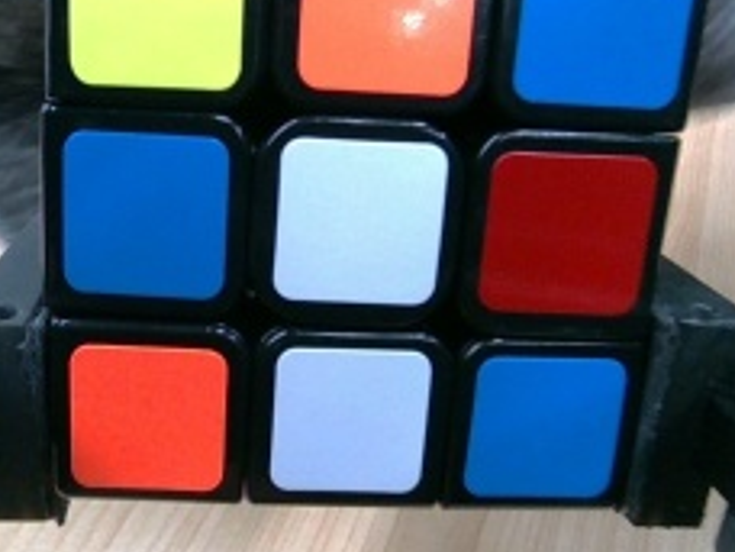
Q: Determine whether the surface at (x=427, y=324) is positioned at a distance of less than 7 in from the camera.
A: yes
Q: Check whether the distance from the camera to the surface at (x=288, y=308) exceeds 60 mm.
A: yes
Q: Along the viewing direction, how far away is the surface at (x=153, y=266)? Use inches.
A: 2.8
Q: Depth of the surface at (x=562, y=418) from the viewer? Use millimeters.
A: 82
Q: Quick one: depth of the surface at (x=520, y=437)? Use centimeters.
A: 8.2
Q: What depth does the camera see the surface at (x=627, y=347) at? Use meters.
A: 0.081
